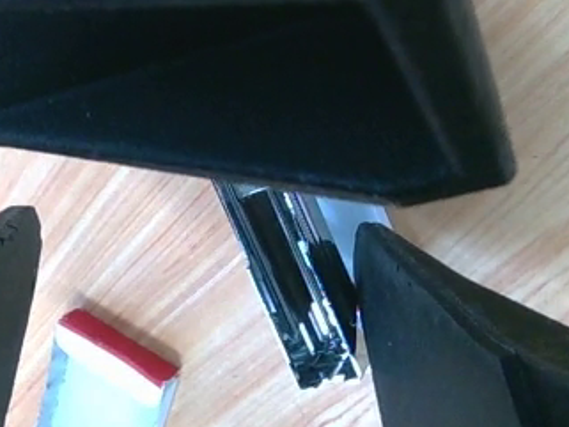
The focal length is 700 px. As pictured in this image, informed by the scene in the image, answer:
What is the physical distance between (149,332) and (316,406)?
52 millimetres

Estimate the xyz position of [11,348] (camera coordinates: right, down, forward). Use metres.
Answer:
(-0.051, 0.025, 0.127)

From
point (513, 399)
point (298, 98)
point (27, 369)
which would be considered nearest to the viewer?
point (298, 98)

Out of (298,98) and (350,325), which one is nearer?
(298,98)

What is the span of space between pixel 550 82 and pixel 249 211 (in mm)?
65

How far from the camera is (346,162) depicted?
0.177ft

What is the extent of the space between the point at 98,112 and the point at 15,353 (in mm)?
82

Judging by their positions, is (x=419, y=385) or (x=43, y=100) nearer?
(x=43, y=100)

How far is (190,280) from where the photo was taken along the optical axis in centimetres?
19.2

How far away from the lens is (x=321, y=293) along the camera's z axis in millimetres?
151

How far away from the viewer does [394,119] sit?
0.180ft

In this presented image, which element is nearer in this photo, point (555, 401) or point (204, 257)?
point (555, 401)

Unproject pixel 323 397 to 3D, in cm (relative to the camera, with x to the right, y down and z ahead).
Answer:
(1.0, 4.7, 18.8)

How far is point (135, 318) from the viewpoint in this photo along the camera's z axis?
204mm

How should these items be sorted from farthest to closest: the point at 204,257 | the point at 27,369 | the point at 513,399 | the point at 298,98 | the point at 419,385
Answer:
1. the point at 27,369
2. the point at 204,257
3. the point at 419,385
4. the point at 513,399
5. the point at 298,98

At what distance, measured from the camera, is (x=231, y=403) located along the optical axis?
0.658ft

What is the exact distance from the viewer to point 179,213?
18.5 cm

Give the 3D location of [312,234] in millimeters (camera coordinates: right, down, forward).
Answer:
(6, 4, 151)

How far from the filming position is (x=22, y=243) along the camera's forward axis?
132 mm

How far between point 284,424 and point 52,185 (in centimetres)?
9.4

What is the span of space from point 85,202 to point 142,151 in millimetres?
141

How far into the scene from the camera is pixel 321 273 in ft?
0.494

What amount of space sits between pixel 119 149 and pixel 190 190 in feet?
0.386
